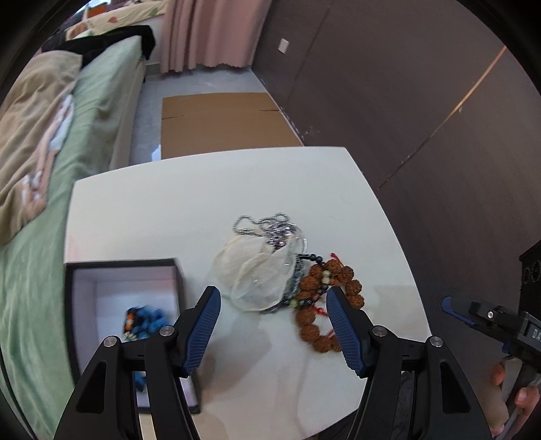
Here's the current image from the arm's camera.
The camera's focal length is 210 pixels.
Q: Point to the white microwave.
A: no white microwave in view
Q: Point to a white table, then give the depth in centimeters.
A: <203, 190>, 23cm
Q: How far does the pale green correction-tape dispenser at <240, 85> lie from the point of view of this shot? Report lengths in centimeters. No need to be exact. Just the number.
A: pale green correction-tape dispenser not visible
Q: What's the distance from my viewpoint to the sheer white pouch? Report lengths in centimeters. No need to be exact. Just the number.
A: 19
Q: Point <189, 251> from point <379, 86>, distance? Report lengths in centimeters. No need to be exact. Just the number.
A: 76
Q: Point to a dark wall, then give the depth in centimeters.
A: <406, 102>, 45cm
